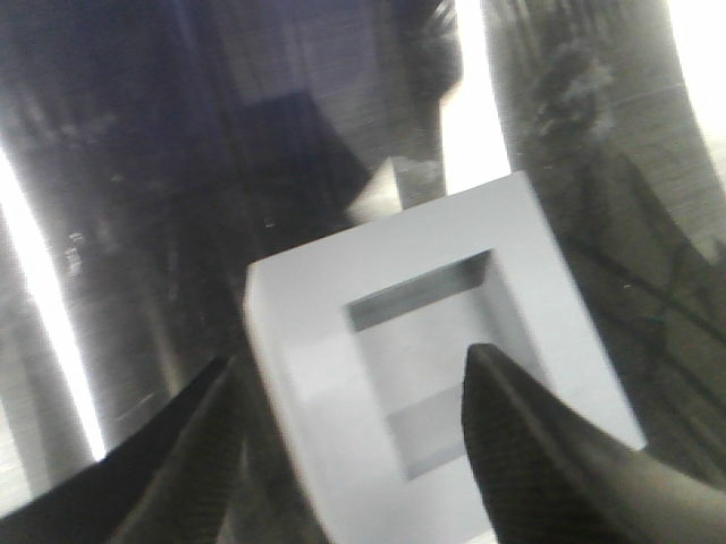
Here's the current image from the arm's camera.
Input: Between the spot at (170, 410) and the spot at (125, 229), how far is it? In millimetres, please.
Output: 145 millimetres
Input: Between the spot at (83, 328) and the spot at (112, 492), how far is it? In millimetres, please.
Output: 152 millimetres
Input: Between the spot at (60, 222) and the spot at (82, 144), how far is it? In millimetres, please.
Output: 34 millimetres
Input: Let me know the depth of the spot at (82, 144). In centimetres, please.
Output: 23.2 centimetres
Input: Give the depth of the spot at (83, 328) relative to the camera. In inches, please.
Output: 8.3 inches
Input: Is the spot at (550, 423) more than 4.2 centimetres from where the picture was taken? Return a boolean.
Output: true
